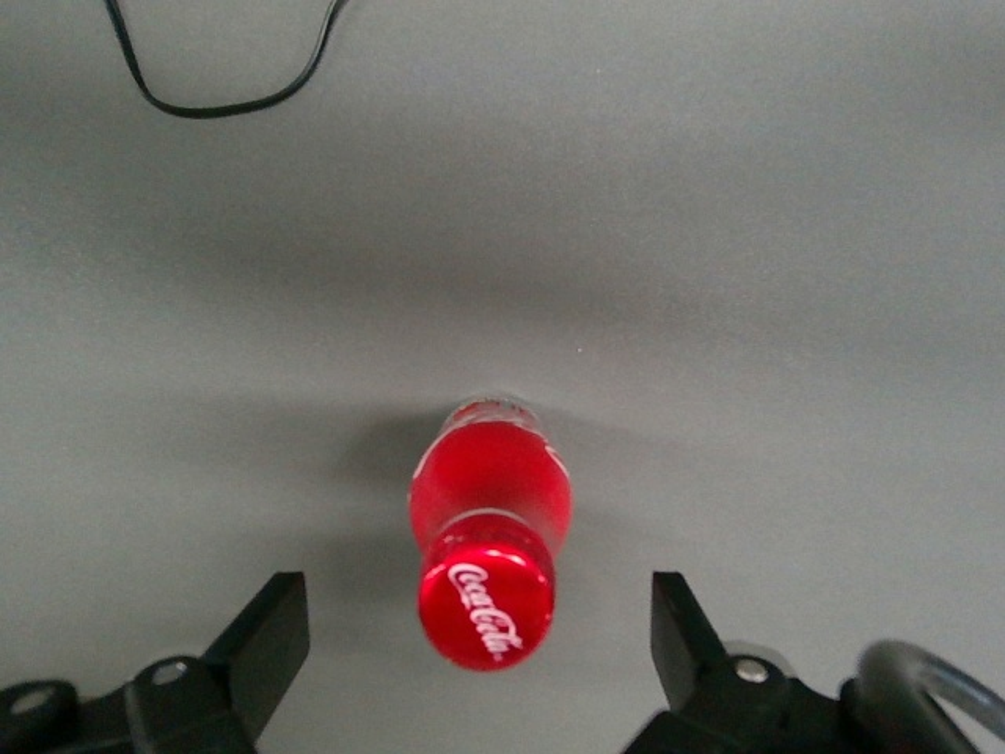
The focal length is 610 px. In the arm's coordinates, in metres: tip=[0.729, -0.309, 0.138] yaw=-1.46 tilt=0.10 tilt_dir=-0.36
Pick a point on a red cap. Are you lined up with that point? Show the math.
Red cap: pixel (489, 607)
Going straight down, the gripper lands at: (471, 585)
Error right in the image ≈ 0.004 m
Error up in the image ≈ 0.016 m (measured in the arm's xy plane; from this camera angle, the point appears below the landing spot)
Image right, in the arm's axes = (cos(yaw), sin(yaw)) = (cos(-1.46), sin(-1.46)) = (0.111, -0.994)
Image up, in the arm's axes = (-sin(yaw), cos(yaw)) = (0.994, 0.111)
Move = error right * image right + error up * image up = 0.004 * (0.111, -0.994) + 0.016 * (0.994, 0.111) = (0.016, -0.002) m
Target = tip + move = (0.729, -0.309) + (0.016, -0.002) = (0.745, -0.311) m
Distance to move = sqrt(0.016^2 + (-0.002)^2) = 0.016 m
Lined up (within 0.02 m)? 0.016 < 0.02, so yes
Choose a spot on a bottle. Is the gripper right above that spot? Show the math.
Bottle: pixel (490, 479)
Going straight down, the gripper lands at: (471, 585)
Error right in the image ≈ 0.005 m
Error up in the image ≈ 0.029 m
Image right, in the arm's axes = (cos(yaw), sin(yaw)) = (cos(-1.46), sin(-1.46)) = (0.111, -0.994)
Image up, in the arm's axes = (-sin(yaw), cos(yaw)) = (0.994, 0.111)
Move = error right * image right + error up * image up = 0.005 * (0.111, -0.994) + 0.029 * (0.994, 0.111) = (0.029, -0.002) m
Target = tip + move = (0.729, -0.309) + (0.029, -0.002) = (0.758, -0.311) m
Distance to move = sqrt(0.029^2 + (-0.002)^2) = 0.029 m
Lined up (within 0.02 m)? 0.029 >= 0.02, so no
